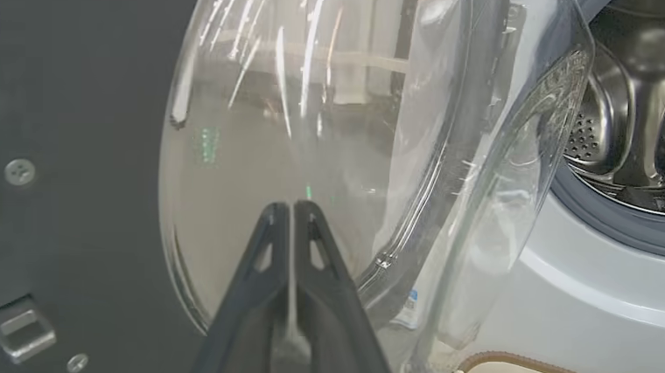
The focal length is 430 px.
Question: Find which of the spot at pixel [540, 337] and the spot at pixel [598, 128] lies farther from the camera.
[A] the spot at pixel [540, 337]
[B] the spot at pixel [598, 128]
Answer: B

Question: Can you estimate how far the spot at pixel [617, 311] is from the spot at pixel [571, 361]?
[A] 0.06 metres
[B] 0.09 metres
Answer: B

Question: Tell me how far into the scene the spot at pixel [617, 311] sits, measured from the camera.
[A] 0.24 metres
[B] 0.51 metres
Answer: B

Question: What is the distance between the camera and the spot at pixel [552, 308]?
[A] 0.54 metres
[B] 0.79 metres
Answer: A

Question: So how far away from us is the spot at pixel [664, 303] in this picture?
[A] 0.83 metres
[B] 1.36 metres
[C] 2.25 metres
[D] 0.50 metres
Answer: D

